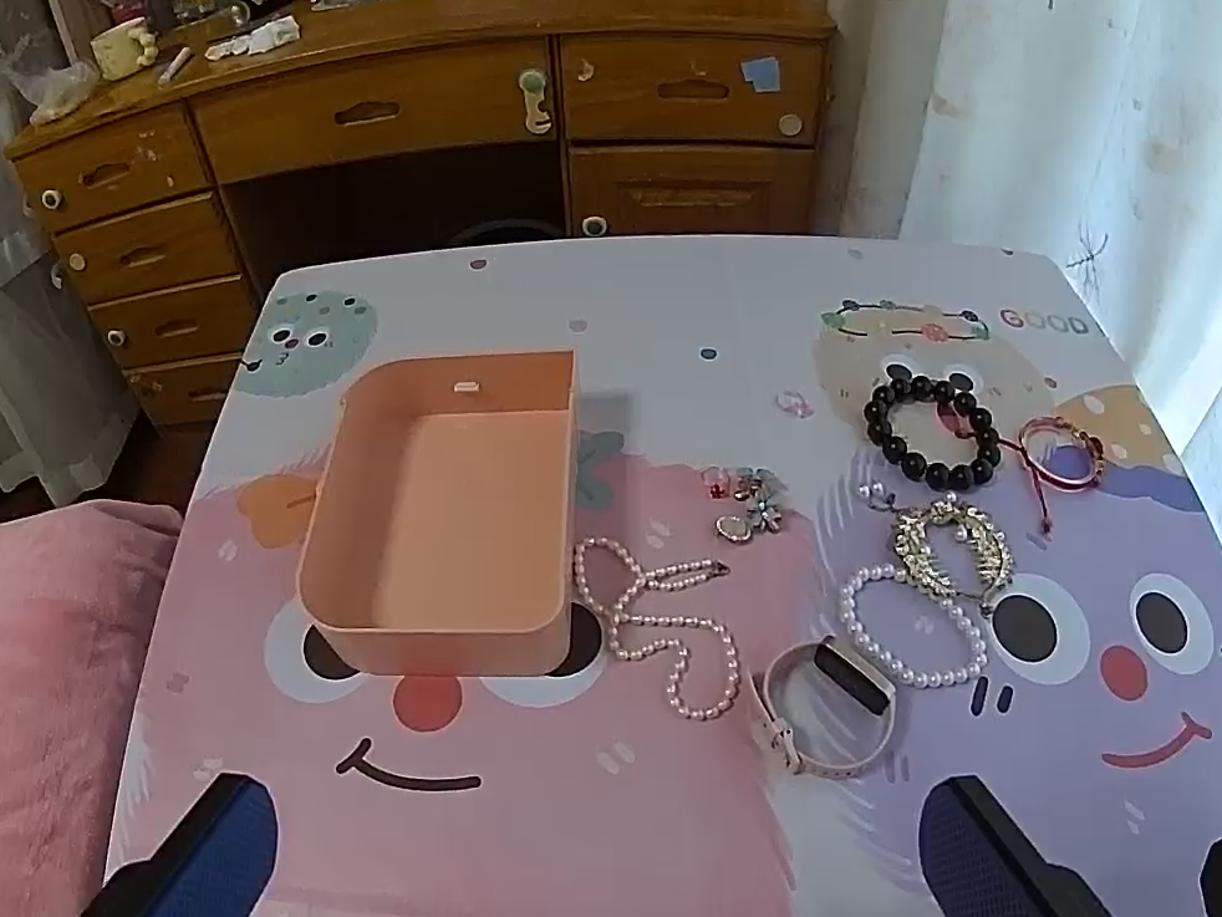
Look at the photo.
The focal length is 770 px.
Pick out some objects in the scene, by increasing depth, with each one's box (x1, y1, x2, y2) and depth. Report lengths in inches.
1. silver charm jewelry: [839, 482, 1013, 688], 14.7 in
2. pearl necklace: [574, 538, 742, 722], 15.2 in
3. pink plastic tray: [297, 350, 576, 676], 15.9 in
4. silver charm jewelry: [704, 468, 784, 545], 16.2 in
5. black bead bracelet: [864, 365, 1000, 491], 17.3 in

